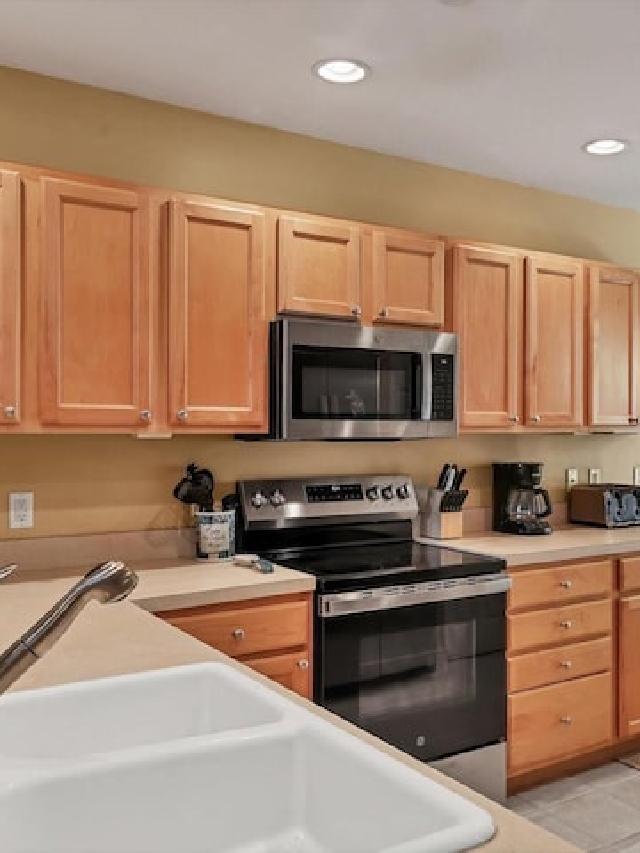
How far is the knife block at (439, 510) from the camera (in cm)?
363.1
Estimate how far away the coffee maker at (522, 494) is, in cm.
381.6
